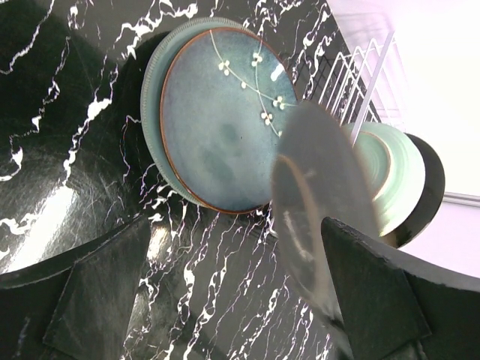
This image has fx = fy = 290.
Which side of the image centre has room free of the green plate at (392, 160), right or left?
left

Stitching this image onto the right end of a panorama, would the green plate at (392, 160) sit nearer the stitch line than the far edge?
no

